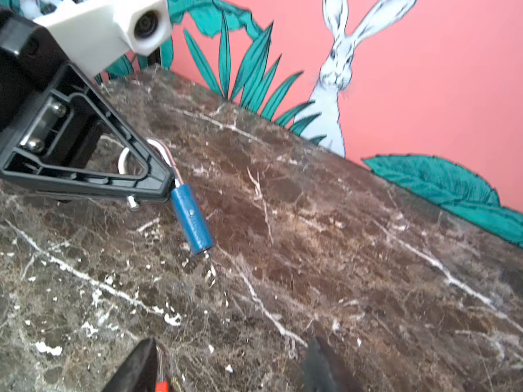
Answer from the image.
Q: Where does the blue padlock @ (183, 201) sit, left or right, with respect to the gripper?
A: left
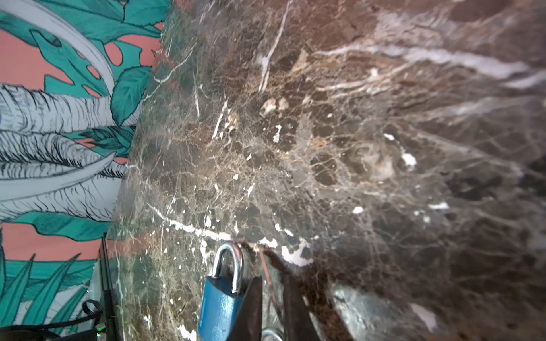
Q: Where does the lock @ (222, 295) sit, left or right, with respect to the gripper?
A: left
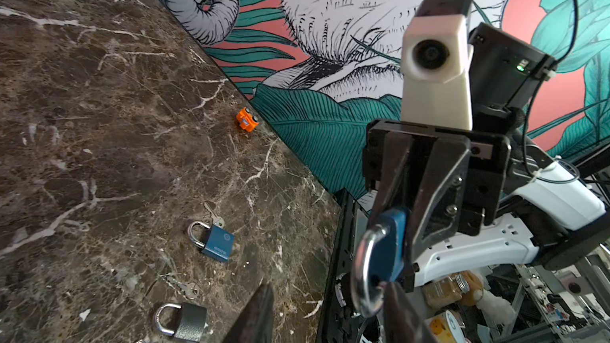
Q: Where does the blue metal padlock @ (218, 247) sit, left or right, with respect to the gripper?
A: left
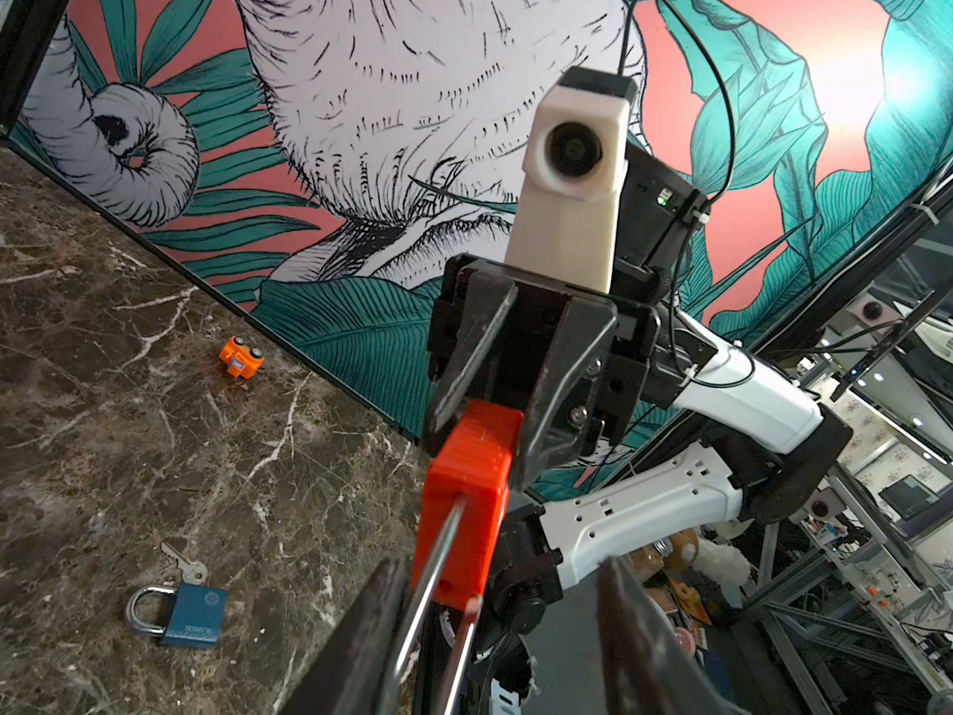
Q: Where does the silver key @ (193, 570) sit, left or right, with respect to the gripper?
A: left
